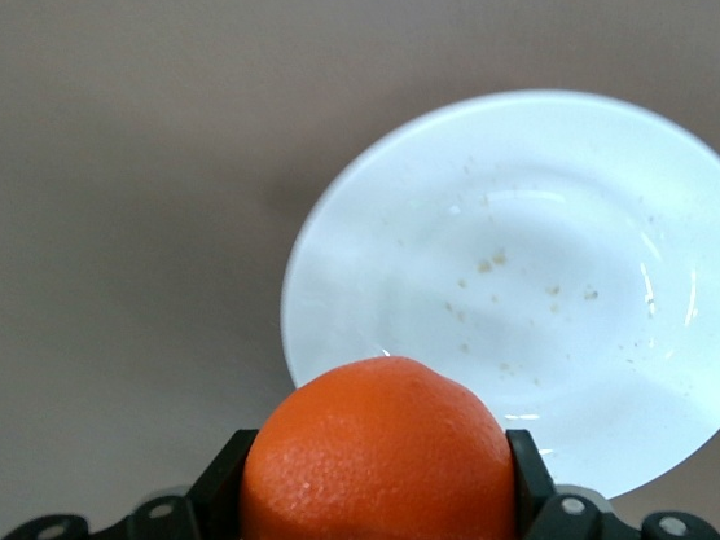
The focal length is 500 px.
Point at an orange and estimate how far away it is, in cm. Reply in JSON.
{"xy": [380, 462], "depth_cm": 11.6}
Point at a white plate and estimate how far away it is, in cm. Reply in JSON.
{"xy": [553, 246], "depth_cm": 24.7}
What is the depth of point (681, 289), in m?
0.241
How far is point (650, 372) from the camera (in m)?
0.259
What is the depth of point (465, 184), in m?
0.233
